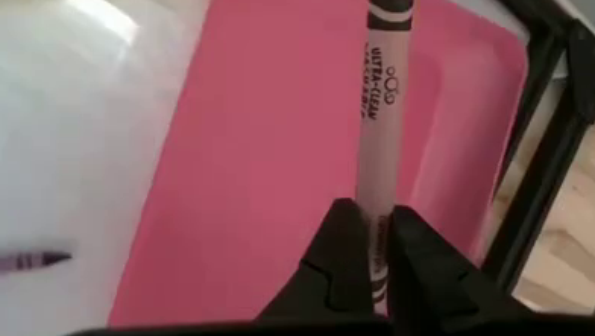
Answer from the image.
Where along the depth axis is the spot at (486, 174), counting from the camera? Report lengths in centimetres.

26.6 cm

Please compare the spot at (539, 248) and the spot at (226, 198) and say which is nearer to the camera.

the spot at (226, 198)

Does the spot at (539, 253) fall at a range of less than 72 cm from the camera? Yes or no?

yes

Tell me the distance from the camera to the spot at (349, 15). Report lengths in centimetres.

28.5 cm

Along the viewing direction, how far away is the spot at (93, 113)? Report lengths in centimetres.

24.6 cm

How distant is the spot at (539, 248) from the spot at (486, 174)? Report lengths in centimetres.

9.4 cm

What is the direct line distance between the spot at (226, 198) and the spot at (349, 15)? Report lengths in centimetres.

12.7 cm

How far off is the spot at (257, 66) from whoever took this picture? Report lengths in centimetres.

27.4 cm

